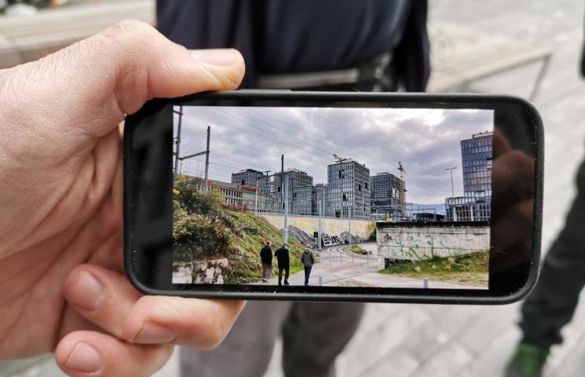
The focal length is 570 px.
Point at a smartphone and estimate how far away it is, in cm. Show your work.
Pixel: (334, 197)
Opposite edges: (126, 194), (541, 197)
Size in pixels = √((541 − 126)² + (197 − 194)²) = 415 px
Actual size ≈ 15.0 cm
Distance = focal length × actual size / size in pixels = 570 × 15.0 / 415 = 20.6 cm
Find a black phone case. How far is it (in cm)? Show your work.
Pixel: (346, 96)
Opposite edges: (126, 181), (541, 203)
Size in pixels = √((541 − 126)² + (203 − 181)²) = 416 px
Actual size ≈ 14.7 cm
Distance = focal length × actual size / size in pixels = 570 × 14.7 / 416 = 20.1 cm
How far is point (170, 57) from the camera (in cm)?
20.1
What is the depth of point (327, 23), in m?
0.28
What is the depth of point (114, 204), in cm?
24.3
